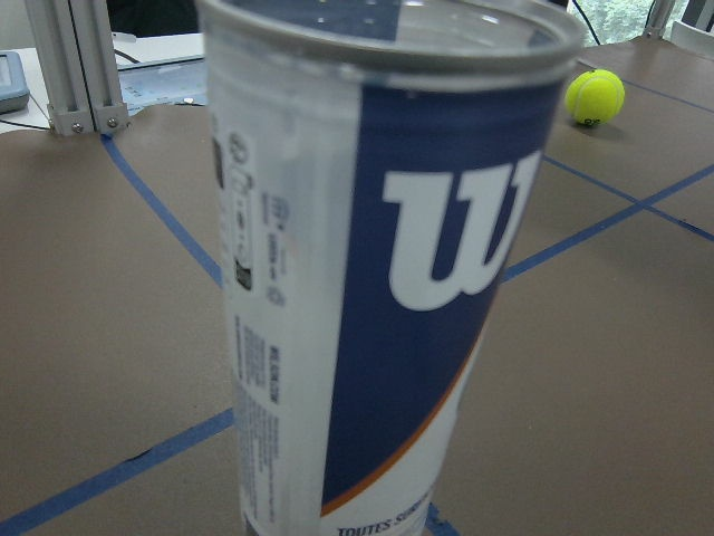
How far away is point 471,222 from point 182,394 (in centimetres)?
23.2

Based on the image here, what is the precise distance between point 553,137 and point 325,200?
61.0 cm

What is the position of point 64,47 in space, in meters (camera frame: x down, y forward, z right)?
(-0.198, 0.459, -0.261)

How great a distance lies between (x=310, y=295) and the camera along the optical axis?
10.3 cm

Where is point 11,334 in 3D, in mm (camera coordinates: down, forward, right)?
(38, 302, -202)

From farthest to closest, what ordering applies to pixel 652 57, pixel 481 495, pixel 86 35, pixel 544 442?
pixel 652 57 > pixel 86 35 > pixel 544 442 > pixel 481 495

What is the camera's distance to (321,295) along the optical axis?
10.2 centimetres

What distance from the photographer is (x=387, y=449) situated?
0.131m

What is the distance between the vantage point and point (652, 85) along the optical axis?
2.813 ft

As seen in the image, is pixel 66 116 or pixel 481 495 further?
pixel 66 116

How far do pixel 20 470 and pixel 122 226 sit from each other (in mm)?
206

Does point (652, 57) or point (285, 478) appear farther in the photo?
point (652, 57)

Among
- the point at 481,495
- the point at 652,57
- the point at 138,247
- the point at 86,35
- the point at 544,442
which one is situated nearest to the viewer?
the point at 481,495

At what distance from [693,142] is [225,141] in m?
0.742

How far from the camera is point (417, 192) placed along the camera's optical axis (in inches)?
3.41

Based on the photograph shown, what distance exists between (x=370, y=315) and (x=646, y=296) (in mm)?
360

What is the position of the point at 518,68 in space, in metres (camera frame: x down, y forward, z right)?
(-0.038, 0.097, 0.030)

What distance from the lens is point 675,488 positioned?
262mm

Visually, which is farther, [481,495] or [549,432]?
[549,432]

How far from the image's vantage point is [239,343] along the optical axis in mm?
129

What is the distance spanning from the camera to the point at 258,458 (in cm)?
15.1

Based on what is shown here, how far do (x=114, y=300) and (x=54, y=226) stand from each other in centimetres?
10.7

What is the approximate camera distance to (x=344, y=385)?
116 mm
